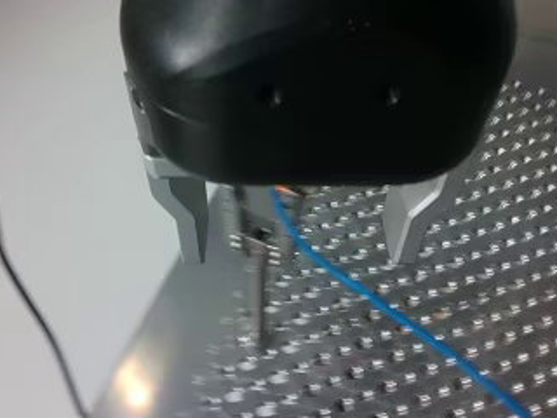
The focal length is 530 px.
Question: I'm checking: the thin post located at x=260, y=295 further than 17 cm from the camera? True or false?
Answer: true

Question: How much farther into the scene does the point at x=489, y=173 lie than the point at x=11, y=368, in cm?
Answer: About 6.1 cm further away.

Question: The point at x=241, y=206 and the point at x=509, y=154: which of them is farther from the lens?
Answer: I'd go with the point at x=509, y=154.

Question: From this vantage point, how far off is the point at x=270, y=242, in cm?
Answer: The point at x=270, y=242 sits about 22.5 cm away.

Question: Nearer to camera: the point at x=124, y=129, or the point at x=214, y=300?
Answer: Going with the point at x=214, y=300.

Question: Please determine how far apart the point at x=241, y=206 and the thin post located at x=260, y=295 are. (Unit: cm)
Answer: It comes to 7.6 cm.

